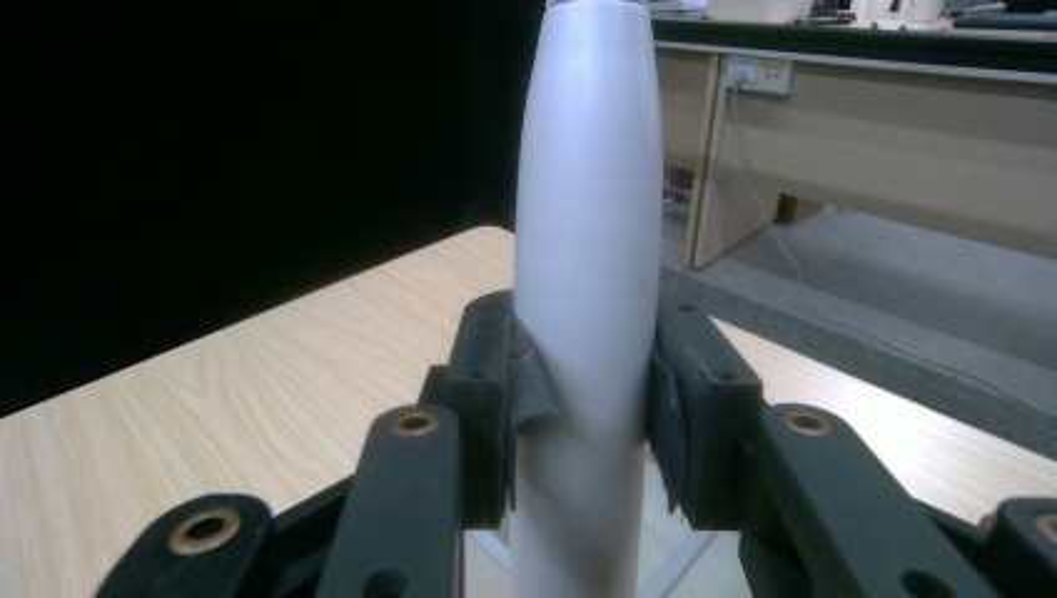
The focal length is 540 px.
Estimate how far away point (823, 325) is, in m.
1.724
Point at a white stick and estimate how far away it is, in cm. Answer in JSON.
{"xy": [589, 180], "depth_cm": 8.2}
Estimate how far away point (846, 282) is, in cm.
193.7
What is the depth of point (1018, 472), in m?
0.339
